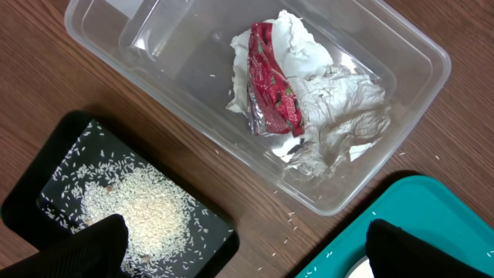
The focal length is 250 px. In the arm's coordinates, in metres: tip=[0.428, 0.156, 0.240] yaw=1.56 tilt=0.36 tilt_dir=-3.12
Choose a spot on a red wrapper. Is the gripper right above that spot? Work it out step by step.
Red wrapper: at (275, 113)
Going straight down, the gripper lands at: (248, 158)
Offset right in the image ≈ 0.029 m
Offset up in the image ≈ 0.046 m
Image right, in the arm's axes = (cos(yaw), sin(yaw)) = (cos(1.56), sin(1.56)) = (0.011, 1.000)
Image up, in the arm's axes = (-sin(yaw), cos(yaw)) = (-1.000, 0.011)
Move = offset right * image right + offset up * image up = 0.029 * (0.011, 1.000) + 0.046 * (-1.000, 0.011) = (-0.046, 0.030) m
Target = tip + move = (0.428, 0.156) + (-0.046, 0.030) = (0.382, 0.186) m
Distance to move = sqrt((-0.046)^2 + 0.030^2) = 0.055 m
Lined up (within 0.02 m)? 0.055 >= 0.02, so no
